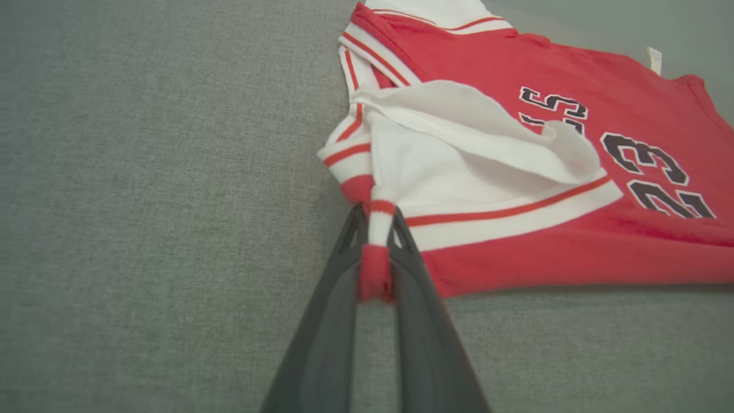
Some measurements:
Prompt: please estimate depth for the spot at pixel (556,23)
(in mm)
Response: about 345 millimeters

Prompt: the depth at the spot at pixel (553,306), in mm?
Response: about 156 millimeters

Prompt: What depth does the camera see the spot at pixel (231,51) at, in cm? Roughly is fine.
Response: about 19 centimeters

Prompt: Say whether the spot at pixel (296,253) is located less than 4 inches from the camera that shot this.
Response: no

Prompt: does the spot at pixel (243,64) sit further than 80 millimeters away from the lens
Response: yes

